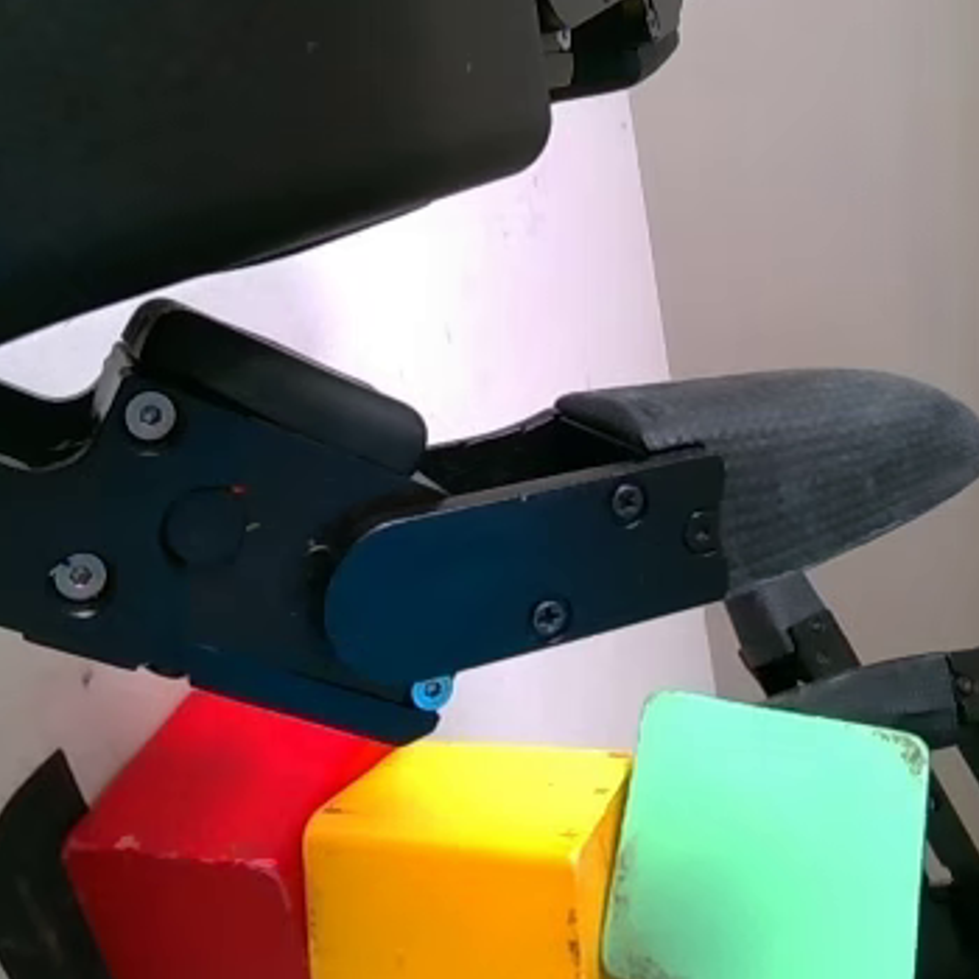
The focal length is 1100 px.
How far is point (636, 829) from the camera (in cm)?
17.5
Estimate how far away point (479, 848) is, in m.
0.16
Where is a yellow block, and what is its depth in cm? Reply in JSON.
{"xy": [462, 865], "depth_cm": 16.4}
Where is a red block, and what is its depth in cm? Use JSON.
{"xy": [188, 851], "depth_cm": 17.3}
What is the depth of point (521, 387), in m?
0.38
